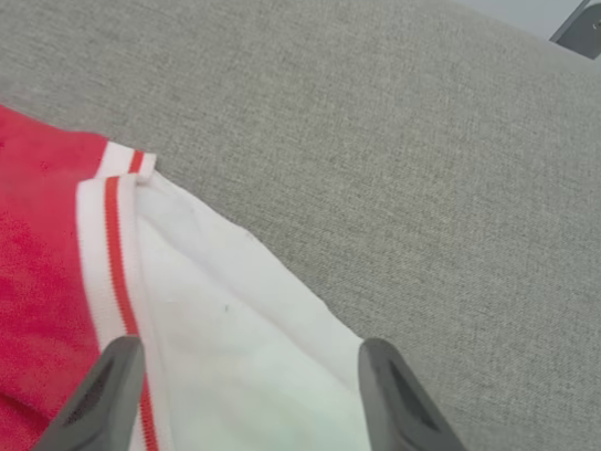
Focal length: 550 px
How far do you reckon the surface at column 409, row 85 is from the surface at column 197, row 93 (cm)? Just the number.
10.1
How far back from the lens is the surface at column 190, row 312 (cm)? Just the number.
14.6
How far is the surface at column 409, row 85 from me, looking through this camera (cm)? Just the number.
26.0
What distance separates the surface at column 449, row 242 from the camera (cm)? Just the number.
22.3
